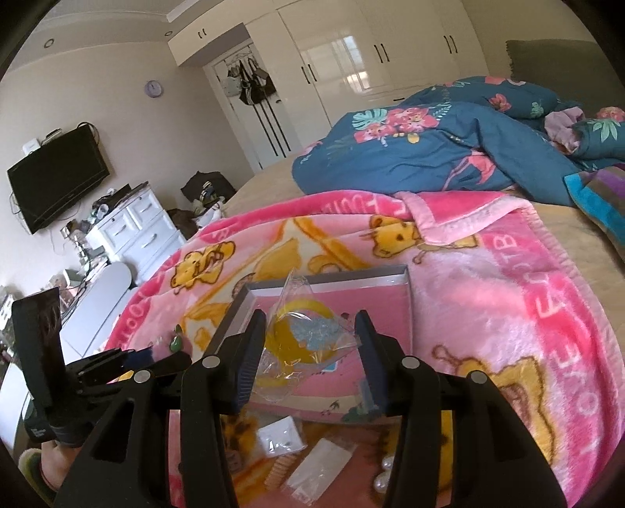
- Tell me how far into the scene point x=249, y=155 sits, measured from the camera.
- 3.253 meters.
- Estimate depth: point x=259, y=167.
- 3.363 meters, roughly.
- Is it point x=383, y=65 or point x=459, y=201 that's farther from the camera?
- Point x=383, y=65 is deeper.
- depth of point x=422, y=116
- Around 0.429 meters.
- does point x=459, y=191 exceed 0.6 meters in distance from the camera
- No.
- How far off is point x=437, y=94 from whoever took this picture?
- Roughly 0.751 meters from the viewpoint.
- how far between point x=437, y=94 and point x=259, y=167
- Around 2.990 meters, point to point.
